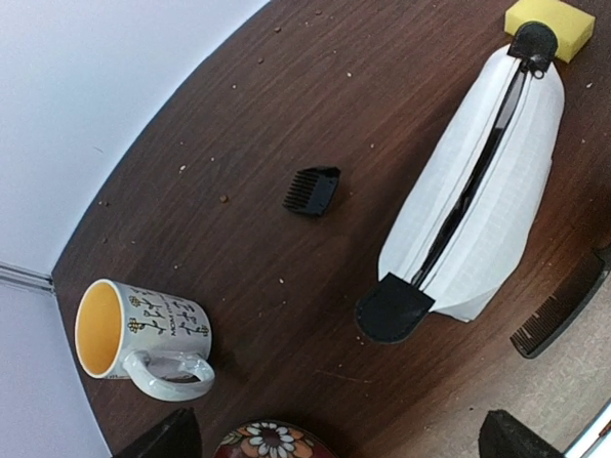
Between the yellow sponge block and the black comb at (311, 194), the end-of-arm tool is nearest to the black comb.
